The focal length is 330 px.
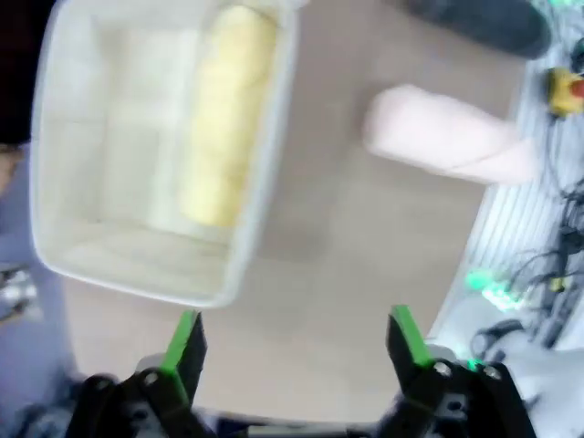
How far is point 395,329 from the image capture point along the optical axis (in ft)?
0.41

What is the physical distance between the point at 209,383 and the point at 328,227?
0.32 metres

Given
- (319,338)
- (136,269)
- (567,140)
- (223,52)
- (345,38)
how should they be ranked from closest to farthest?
1. (223,52)
2. (136,269)
3. (345,38)
4. (319,338)
5. (567,140)

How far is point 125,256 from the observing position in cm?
32.7

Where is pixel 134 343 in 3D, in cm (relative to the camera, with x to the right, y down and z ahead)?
(-24.5, 18.7, 45.5)

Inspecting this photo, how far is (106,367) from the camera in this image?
1.536 ft

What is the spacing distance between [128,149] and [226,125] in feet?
0.51

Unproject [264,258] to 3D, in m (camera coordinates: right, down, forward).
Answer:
(-0.035, 0.045, 0.426)

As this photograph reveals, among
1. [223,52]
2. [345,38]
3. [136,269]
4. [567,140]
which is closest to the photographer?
[223,52]

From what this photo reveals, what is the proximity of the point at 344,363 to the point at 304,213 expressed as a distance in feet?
0.83

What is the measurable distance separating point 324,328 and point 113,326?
1.061ft

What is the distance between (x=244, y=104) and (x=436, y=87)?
0.25 meters

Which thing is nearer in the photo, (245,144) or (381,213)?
(245,144)

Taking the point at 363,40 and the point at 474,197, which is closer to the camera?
the point at 363,40

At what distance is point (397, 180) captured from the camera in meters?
0.40

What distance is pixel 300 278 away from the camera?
0.44 meters

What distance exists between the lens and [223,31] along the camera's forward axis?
27.3cm

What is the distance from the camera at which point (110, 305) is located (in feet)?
1.43

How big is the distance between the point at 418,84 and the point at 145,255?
383 millimetres

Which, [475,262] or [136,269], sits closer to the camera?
[136,269]

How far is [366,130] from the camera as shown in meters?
0.38

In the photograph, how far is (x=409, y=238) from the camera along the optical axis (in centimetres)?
42.9

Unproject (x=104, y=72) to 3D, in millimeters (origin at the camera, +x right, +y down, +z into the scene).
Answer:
(-221, -179, 320)
